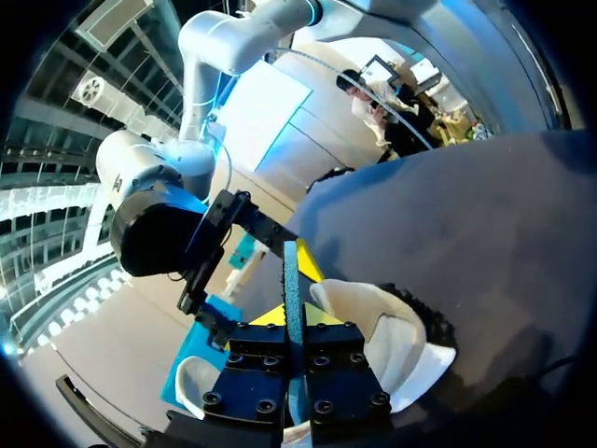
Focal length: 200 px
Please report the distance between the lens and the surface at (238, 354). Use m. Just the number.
0.068
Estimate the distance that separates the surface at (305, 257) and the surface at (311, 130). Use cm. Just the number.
209.8
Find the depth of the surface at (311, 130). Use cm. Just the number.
193.8
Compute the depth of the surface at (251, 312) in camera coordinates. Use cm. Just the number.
60.7
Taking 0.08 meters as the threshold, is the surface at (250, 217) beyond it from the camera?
yes
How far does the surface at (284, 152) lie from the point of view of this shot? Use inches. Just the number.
81.2
